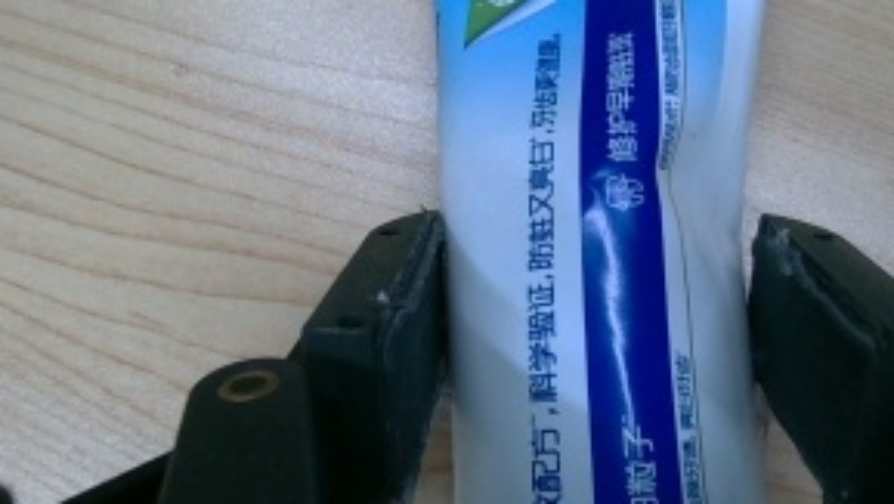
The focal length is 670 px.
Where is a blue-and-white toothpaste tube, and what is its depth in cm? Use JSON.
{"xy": [601, 4], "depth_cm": 10.2}
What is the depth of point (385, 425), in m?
0.070
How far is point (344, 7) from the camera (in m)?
0.120
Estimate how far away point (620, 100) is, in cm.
9.3
